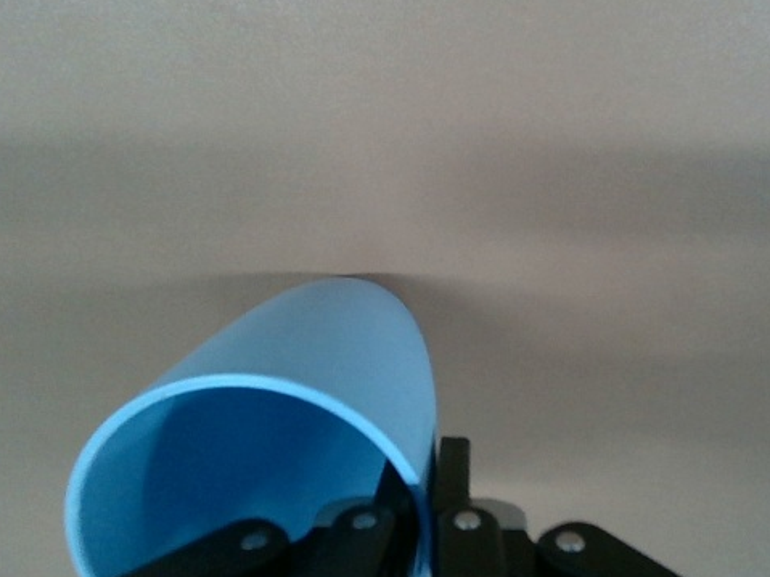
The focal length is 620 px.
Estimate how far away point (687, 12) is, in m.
0.196
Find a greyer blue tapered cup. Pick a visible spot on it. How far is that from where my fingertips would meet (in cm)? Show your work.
Where the fingertips would meet: pixel (434, 476), depth ≈ 16.4 cm
Greyer blue tapered cup: pixel (280, 423), depth ≈ 20.6 cm
Ahead = object depth - fingertip depth = 20.6 - 16.4 = 4.2 cm
Right of the fingertips ≈ -5.4 cm
Down from the fingertips ≈ -0.2 cm
Straight-line distance = sqrt(ahead^2 + right^2 + down^2) = sqrt(4.2^2 + (-5.4)^2 + (-0.2)^2) = 6.8 cm
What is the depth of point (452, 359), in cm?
23.3
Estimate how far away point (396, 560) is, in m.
0.120
